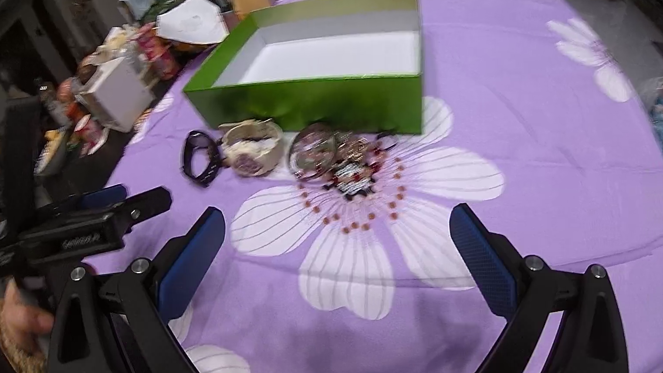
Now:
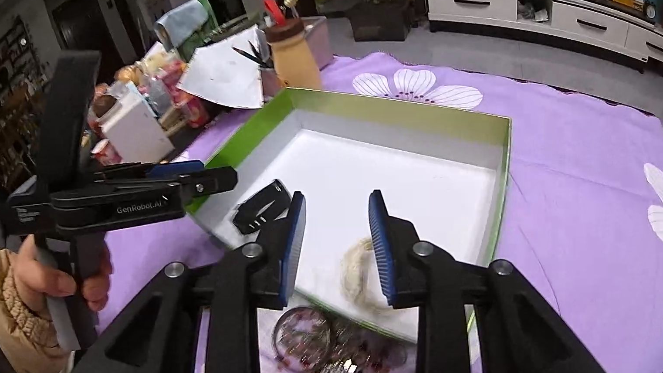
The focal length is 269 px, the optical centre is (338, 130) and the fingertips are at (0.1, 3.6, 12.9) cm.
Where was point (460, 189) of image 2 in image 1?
[394, 45]
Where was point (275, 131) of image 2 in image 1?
[244, 48]
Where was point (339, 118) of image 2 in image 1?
[295, 23]
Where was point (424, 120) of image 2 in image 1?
[358, 6]
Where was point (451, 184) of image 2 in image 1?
[387, 43]
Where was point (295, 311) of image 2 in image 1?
[300, 138]
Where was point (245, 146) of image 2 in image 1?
[221, 64]
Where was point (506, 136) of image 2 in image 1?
[416, 0]
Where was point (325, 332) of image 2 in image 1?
[328, 137]
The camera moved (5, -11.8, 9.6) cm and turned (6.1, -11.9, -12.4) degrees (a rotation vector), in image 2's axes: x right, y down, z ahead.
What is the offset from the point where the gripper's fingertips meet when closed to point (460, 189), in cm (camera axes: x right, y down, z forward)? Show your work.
In image 1: (394, 45)
Lens distortion: too large to triangulate
Estimated depth: about 25.4 cm
Right of the camera: about 12.6 cm
Down from the camera: about 6.1 cm
Offset = (right, down, depth) - fingertips = (12.6, 6.1, 25.4) - (0.1, 3.6, 12.9) = (12.5, 2.5, 12.5) cm
If I closed now, would that point be between the fingertips? no
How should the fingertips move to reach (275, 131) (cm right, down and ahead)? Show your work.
In image 1: (244, 48)
Lens distortion: too large to triangulate
Estimated depth: about 34.7 cm
Right of the camera: about -8.3 cm
Down from the camera: about 0.1 cm
Offset = (right, down, depth) - fingertips = (-8.3, 0.1, 34.7) - (0.1, 3.6, 12.9) = (-8.4, -3.5, 21.8) cm
If I closed now, would that point be between the fingertips? no
